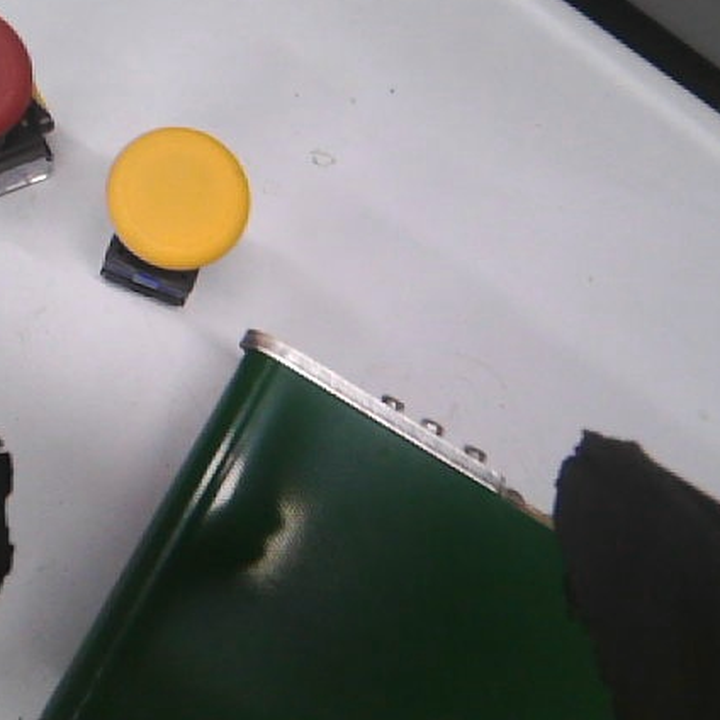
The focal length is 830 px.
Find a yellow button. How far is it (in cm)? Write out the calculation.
Position in the image: (179, 187)
Endpoints: (107, 198), (248, 198)
Apparent size = 248 - 107 = 141 px
Real size ≈ 3.7 cm
Distance = focal length · real size / apparent size = 830 · 3.7 / 141 = 21.8 cm
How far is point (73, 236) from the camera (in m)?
0.285
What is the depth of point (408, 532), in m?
0.226
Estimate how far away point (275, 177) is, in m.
0.303
